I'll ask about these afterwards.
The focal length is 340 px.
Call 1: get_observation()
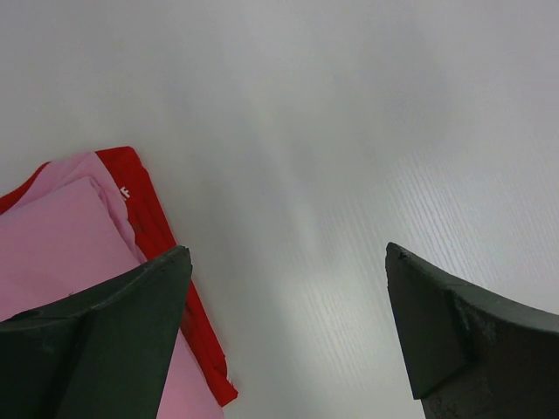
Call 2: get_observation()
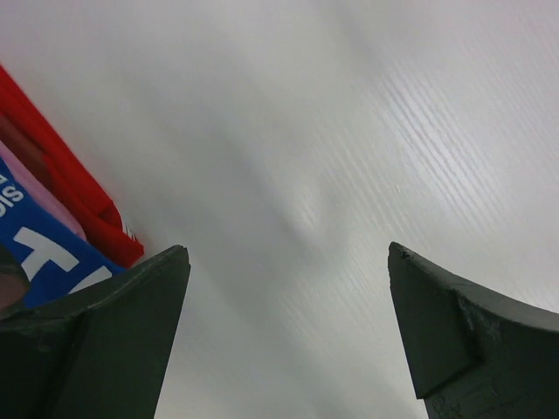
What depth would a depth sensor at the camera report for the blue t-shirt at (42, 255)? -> around 15.3 cm
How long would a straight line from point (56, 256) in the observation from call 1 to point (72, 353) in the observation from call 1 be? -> around 21.0 cm
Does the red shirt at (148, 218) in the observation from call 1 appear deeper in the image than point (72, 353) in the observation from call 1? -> yep
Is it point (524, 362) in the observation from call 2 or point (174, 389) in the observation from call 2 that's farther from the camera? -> point (174, 389) in the observation from call 2
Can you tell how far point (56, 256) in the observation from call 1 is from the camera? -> around 24.1 cm
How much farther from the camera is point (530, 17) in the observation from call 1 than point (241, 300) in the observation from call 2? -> 7.7 cm
